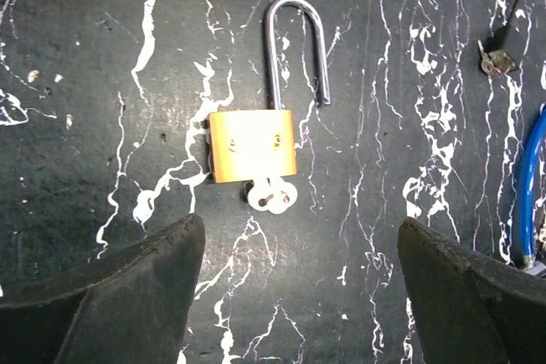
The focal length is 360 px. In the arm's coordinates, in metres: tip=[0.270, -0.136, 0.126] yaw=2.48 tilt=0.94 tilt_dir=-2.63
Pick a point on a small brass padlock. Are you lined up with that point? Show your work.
Small brass padlock: pixel (251, 133)
Going straight down, the gripper lands at: (226, 201)
Offset right in the image ≈ 0.013 m
Offset up in the image ≈ 0.045 m
Image right, in the arm's axes = (cos(yaw), sin(yaw)) = (cos(2.48), sin(2.48)) = (-0.789, 0.614)
Image up, in the arm's axes = (-sin(yaw), cos(yaw)) = (-0.614, -0.789)
Move = offset right * image right + offset up * image up = 0.013 * (-0.789, 0.614) + 0.045 * (-0.614, -0.789) = (-0.038, -0.028) m
Goal = tip + move = (0.270, -0.136) + (-0.038, -0.028) = (0.232, -0.164) m
Distance to move = sqrt((-0.038)^2 + (-0.028)^2) = 0.047 m
Lined up (within 0.02 m)? 0.047 >= 0.02, so no
